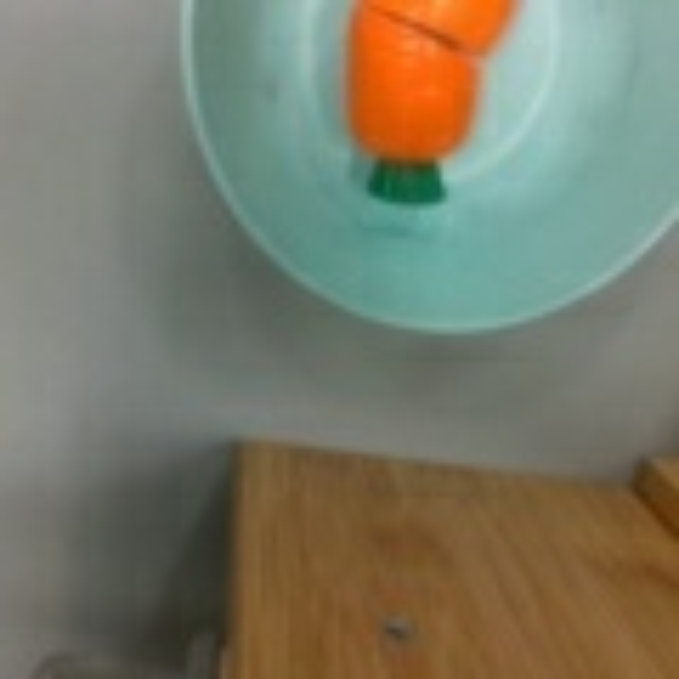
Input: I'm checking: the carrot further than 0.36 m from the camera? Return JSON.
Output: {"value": false}
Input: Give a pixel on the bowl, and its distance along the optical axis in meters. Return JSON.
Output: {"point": [596, 212], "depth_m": 0.232}
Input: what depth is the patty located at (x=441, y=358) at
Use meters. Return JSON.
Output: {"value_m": null}
